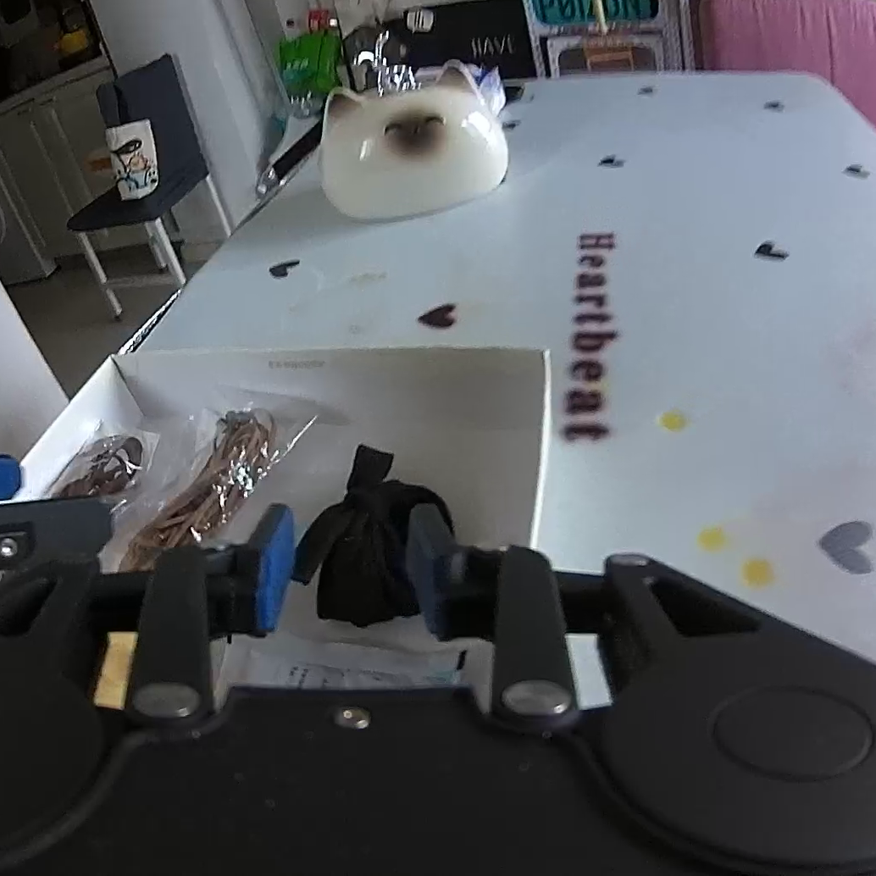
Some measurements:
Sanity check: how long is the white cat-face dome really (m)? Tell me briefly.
Approximately 0.169 m.
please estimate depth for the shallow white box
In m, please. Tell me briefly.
Estimated at 0.328 m.
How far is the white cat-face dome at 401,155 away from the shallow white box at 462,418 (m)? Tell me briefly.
Looks like 0.287 m.
